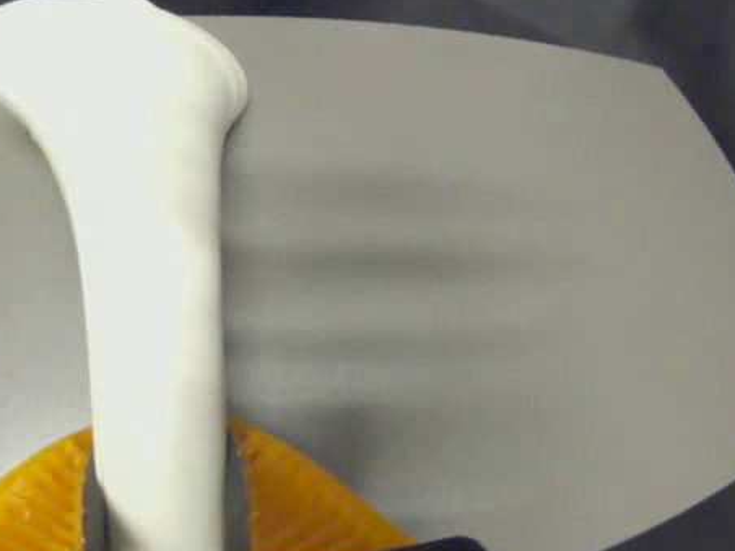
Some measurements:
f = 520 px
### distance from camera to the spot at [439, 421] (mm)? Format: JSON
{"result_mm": 165}

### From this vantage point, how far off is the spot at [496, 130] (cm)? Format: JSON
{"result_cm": 24.1}

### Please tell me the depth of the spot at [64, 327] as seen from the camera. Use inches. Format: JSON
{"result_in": 5.9}

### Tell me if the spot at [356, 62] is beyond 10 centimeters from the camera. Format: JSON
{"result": true}

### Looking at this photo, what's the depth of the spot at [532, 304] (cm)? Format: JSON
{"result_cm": 19.6}

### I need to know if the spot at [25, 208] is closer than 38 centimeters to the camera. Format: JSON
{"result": true}

